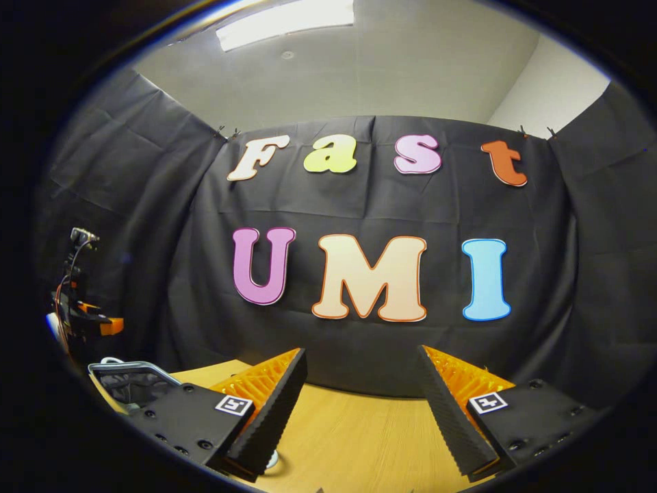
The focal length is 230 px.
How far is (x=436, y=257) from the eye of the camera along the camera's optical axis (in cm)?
61.9

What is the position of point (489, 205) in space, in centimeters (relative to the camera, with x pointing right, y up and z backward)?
(56.8, 17.3, -61.8)

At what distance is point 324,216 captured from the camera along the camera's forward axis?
29.36 inches

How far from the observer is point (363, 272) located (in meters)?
0.657

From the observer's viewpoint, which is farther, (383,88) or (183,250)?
(383,88)

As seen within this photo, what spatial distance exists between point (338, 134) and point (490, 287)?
3.067 feet

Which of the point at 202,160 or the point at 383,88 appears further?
the point at 383,88

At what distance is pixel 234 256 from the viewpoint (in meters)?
0.771

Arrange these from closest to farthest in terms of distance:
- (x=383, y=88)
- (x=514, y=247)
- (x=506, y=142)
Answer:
(x=514, y=247)
(x=506, y=142)
(x=383, y=88)

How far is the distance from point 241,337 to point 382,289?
54.6cm

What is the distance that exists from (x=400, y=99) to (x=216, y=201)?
205.5 cm

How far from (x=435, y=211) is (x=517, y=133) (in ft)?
2.533

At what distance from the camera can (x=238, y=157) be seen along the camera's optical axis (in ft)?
3.361

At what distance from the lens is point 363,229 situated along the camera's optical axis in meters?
0.707

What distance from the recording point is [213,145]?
42.31 inches

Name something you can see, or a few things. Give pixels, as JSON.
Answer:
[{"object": "table", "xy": [350, 439]}]

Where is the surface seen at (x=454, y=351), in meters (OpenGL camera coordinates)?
(0.363, -0.359, -0.503)

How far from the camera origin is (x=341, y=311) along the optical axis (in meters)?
0.636
